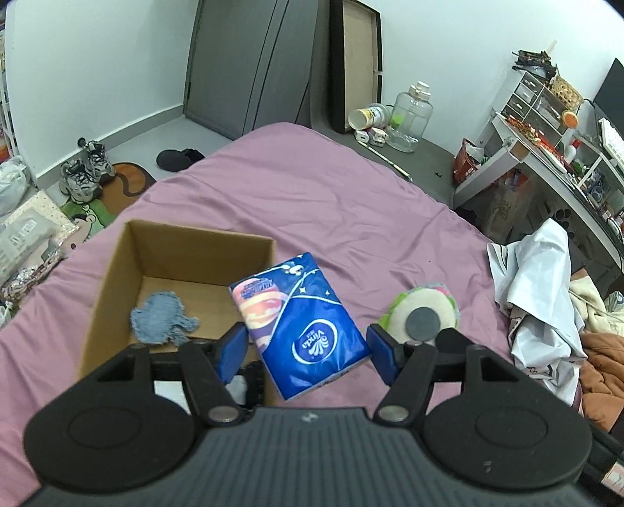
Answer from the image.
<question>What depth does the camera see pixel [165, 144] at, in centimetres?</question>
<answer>roughly 120.1 centimetres</answer>
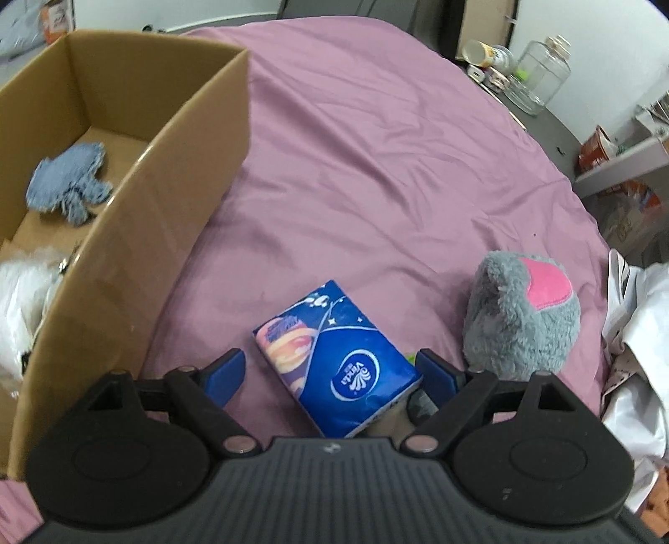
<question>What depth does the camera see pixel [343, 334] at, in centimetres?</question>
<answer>roughly 14.3 centimetres</answer>
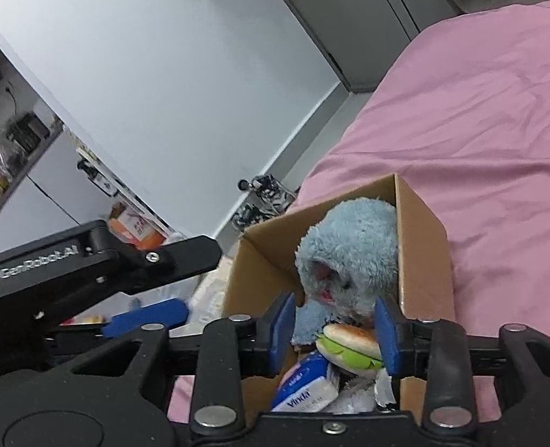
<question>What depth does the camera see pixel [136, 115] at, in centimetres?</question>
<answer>roughly 127.2 centimetres</answer>
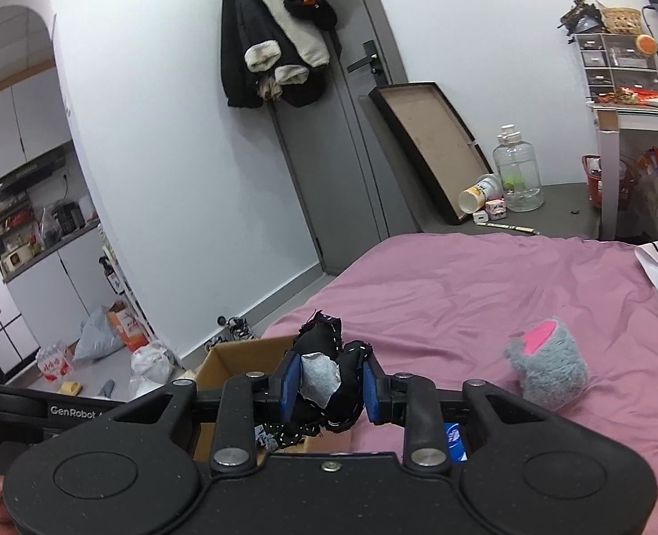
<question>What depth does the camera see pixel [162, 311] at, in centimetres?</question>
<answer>roughly 130.3 centimetres</answer>
